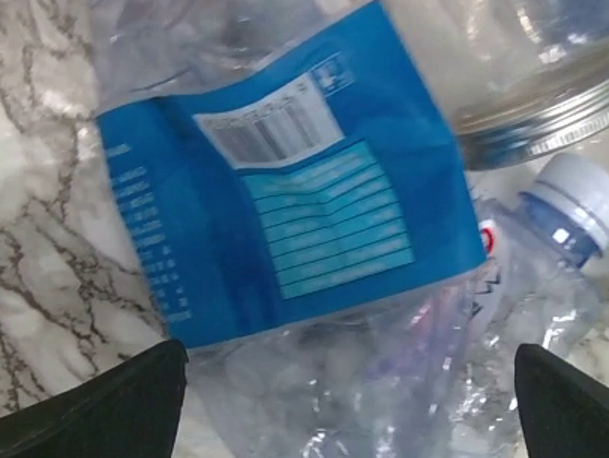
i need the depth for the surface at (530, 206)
6.7 inches
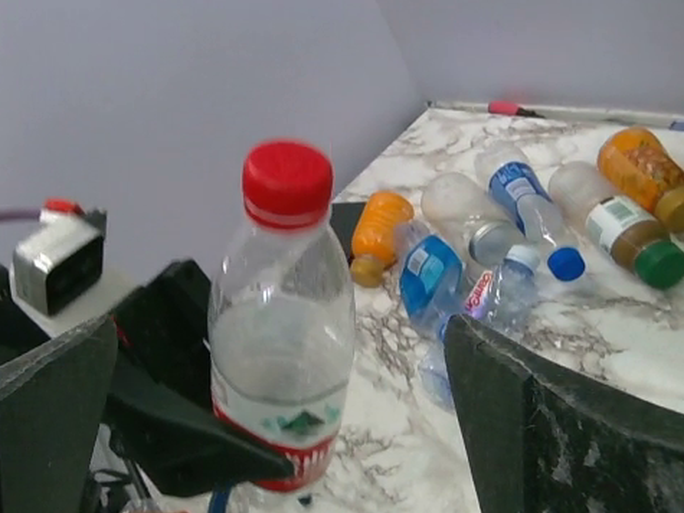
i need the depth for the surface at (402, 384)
23.2 inches
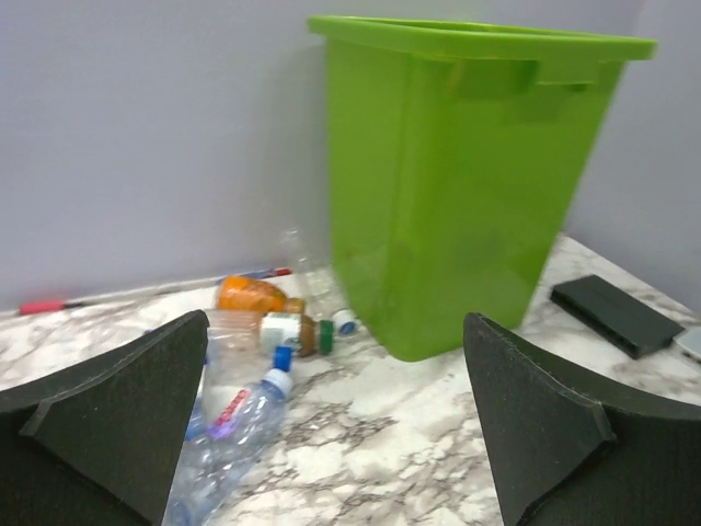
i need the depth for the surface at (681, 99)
27.2 inches
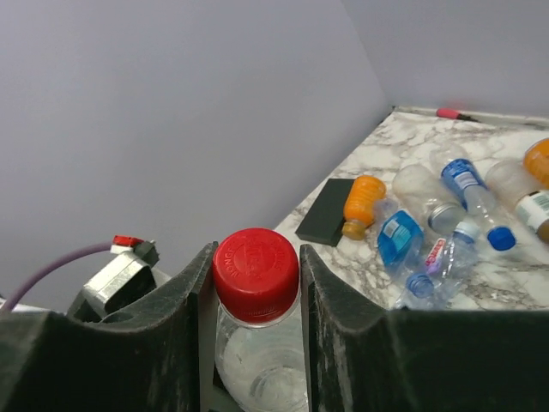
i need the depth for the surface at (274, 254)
4.9 inches
